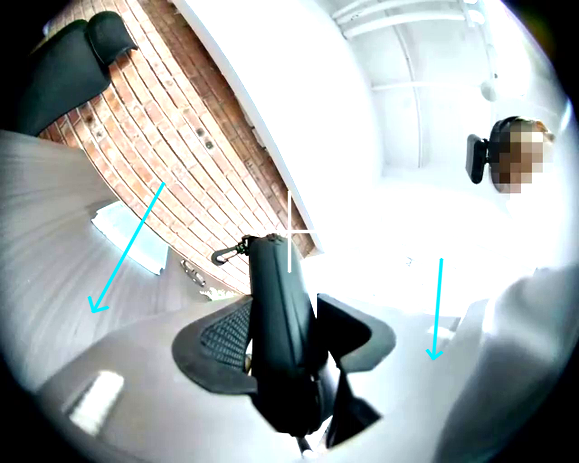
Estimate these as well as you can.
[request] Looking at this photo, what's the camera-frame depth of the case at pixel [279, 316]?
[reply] 9.3 centimeters.
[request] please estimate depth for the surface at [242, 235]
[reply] 75.2 centimeters.
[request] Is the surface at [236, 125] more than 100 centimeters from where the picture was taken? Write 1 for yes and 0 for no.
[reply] 0
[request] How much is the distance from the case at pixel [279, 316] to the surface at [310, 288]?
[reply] 106.2 centimeters.
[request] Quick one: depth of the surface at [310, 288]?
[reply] 104.8 centimeters.
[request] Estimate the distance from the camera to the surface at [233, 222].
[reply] 69.9 centimeters.
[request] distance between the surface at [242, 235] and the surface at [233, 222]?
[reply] 9.2 centimeters.
